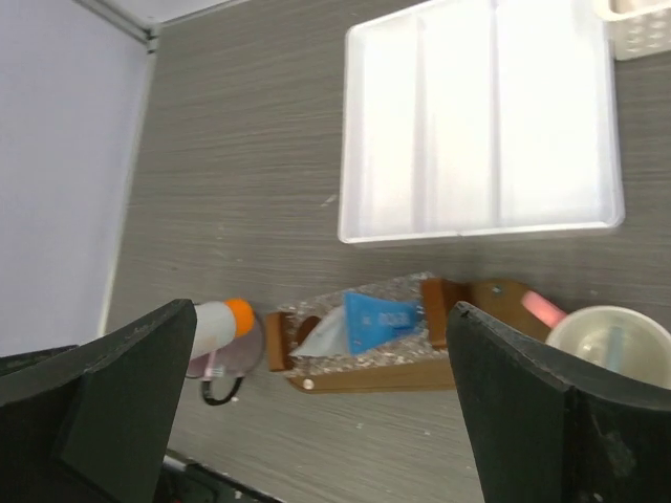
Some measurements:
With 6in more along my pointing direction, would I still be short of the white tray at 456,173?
yes
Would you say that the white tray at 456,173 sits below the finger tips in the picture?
No.
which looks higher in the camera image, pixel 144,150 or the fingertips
In the camera image, pixel 144,150 appears higher than the fingertips.
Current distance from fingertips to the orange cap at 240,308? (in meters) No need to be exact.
Distance is 0.18m.
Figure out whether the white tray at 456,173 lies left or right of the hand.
That's right.
